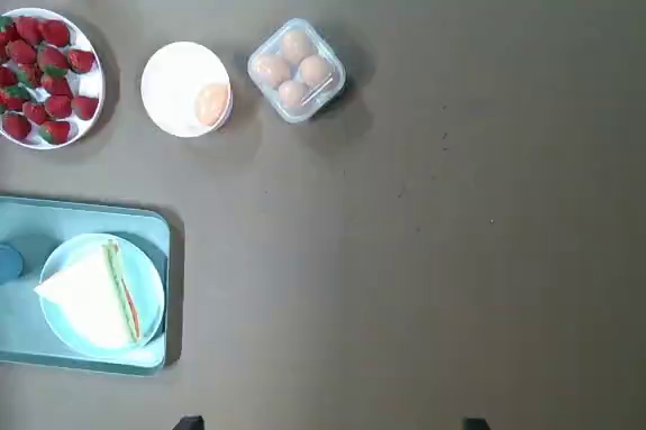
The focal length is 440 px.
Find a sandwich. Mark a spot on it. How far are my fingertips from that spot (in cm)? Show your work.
Where the fingertips would meet: at (337, 423), depth ≈ 15.6 cm
Sandwich: at (91, 291), depth ≈ 59.0 cm
Forward = object depth - fingertip depth = 59.0 - 15.6 = 43.4 cm
Right of the fingertips ≈ -35.9 cm
Down from the fingertips ≈ -2.7 cm
Total distance = √(forward² + right² + down²) = √(43.4² + (-35.9)² + (-2.7)²) = 56.4 cm
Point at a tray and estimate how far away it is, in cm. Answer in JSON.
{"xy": [36, 225], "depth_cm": 63.6}
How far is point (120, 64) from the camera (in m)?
0.602
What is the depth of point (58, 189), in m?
0.631
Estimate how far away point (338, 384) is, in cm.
65.7
